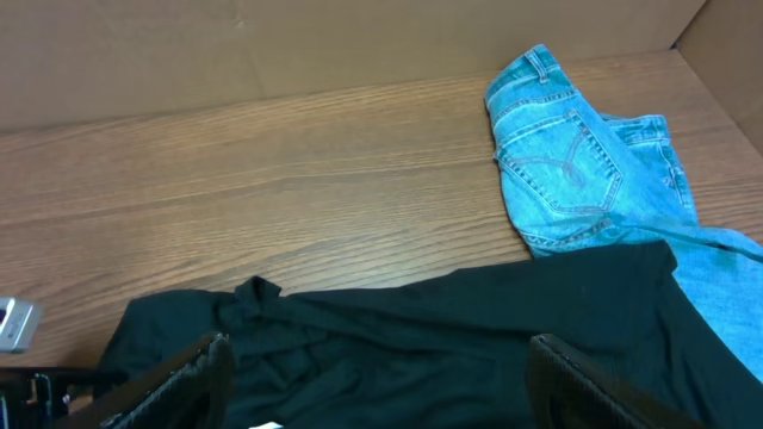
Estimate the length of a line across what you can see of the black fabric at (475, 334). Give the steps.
Real size ≈ 63.5 cm
Opposite edges: (114, 336), (713, 334)
Size in the image = √((713 - 114)² + (336 - 334)²) = 599 px
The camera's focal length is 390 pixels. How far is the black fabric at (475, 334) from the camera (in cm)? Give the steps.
Distance = focal length · real size / size in the image = 390 · 63.5 / 599 = 41.3 cm
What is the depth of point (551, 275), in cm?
42.4
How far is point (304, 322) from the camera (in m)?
0.41
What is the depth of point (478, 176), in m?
0.52
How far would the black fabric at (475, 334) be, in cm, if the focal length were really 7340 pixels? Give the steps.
Distance = focal length · real size / size in the image = 7340 · 63.5 / 599 = 778.1 cm
